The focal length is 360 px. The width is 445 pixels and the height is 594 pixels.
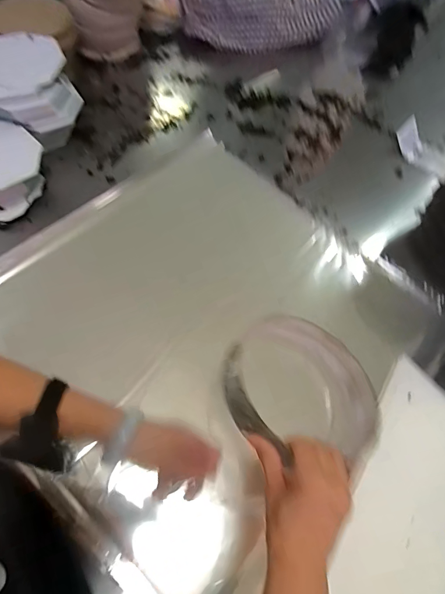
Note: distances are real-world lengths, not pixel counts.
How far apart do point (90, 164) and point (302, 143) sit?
1.392 ft

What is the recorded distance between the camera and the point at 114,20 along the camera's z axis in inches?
32.68

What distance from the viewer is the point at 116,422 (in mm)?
377

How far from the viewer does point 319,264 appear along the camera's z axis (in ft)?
2.021

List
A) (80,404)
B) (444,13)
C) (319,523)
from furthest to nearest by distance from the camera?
(444,13), (80,404), (319,523)

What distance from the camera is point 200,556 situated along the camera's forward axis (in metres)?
0.407

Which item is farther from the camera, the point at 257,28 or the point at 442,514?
the point at 257,28

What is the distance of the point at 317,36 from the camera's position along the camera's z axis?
3.267ft

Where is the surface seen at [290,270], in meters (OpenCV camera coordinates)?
(0.105, -0.030, 0.611)

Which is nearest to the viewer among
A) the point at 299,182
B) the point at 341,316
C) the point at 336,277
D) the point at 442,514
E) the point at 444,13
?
the point at 442,514

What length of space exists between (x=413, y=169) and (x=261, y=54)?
1.436 feet

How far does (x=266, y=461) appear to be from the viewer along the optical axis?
1.090ft

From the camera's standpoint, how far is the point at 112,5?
0.811 meters

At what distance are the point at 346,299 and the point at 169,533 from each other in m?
0.625

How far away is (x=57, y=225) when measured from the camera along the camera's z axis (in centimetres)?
55.2

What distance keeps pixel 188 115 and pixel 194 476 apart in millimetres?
711

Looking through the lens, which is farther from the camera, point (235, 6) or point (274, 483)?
point (235, 6)

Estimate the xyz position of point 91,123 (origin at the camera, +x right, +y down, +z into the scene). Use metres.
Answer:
(-0.267, -0.328, 0.760)

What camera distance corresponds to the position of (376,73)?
99.0 cm

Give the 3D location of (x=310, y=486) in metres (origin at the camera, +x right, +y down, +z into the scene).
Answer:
(0.075, 0.168, 0.300)

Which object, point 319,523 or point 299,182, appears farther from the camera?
point 299,182

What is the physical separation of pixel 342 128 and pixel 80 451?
82.6 centimetres

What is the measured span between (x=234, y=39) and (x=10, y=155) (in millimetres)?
594
